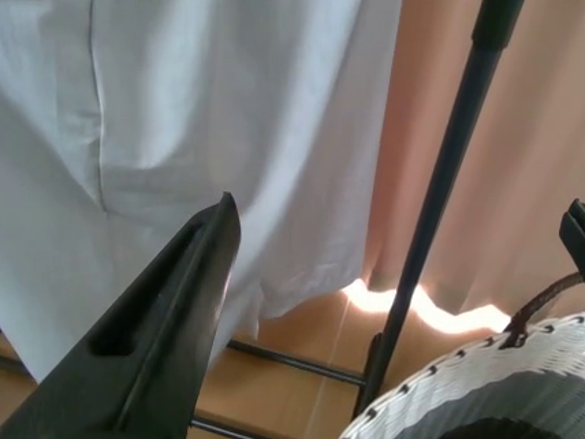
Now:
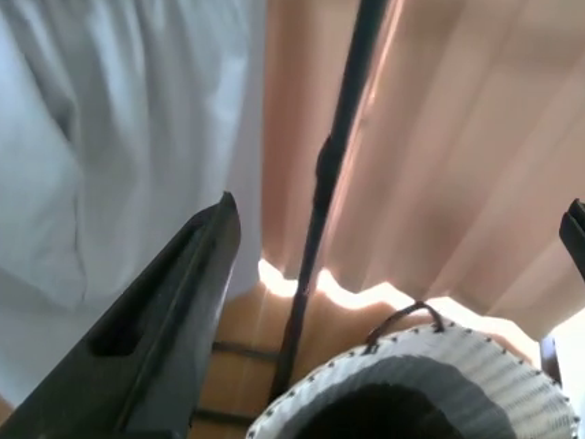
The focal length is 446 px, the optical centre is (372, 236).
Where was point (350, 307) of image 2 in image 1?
[445, 330]
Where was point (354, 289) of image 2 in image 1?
[452, 309]
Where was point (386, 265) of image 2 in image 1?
[492, 285]
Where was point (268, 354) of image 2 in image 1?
[348, 375]
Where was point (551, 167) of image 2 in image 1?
out of view
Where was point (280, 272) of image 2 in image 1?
[365, 284]
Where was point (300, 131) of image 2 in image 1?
[406, 85]
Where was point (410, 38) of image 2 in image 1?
out of view
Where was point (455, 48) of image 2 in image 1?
out of view
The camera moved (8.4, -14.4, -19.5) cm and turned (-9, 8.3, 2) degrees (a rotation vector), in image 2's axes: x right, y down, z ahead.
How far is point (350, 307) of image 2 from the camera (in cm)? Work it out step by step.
In image 1: (445, 330)
Lens distortion: small
With the camera's turn undone = (445, 330) rotated by (9, -8.3, -2) degrees = (381, 256)
Shift in y = 256 − 307 = -51 px
Pixels from centre = 256 − 236 = 20 px
Depth = (focal length × move down − pixels from centre × move ahead) / shift = (446 × (-14.4) − 20 × (-19.5)) / (-51) = (-6422.4 − (-390)) / (-51) = -6032.4 / (-51) = 118.3 cm
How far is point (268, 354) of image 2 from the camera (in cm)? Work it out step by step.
In image 1: (348, 375)
Lens distortion: small
With the camera's turn undone = (348, 375) rotated by (9, -8.3, -2) degrees = (288, 305)
Shift in y = 305 − 354 = -49 px
Pixels from centre = 305 − 236 = 69 px
Depth = (focal length × move down − pixels from centre × move ahead) / shift = (446 × (-14.4) − 69 × (-19.5)) / (-49) = (-6422.4 − (-1345.5)) / (-49) = -5076.9 / (-49) = 103.6 cm
